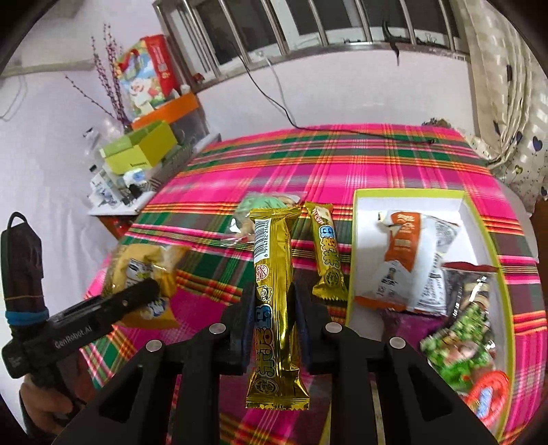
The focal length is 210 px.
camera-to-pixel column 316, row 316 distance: 0.089 m
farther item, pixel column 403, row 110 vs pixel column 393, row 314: pixel column 403, row 110
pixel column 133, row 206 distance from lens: 0.547 m
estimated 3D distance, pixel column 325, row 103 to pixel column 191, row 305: 0.681 m
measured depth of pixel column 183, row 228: 0.349 m
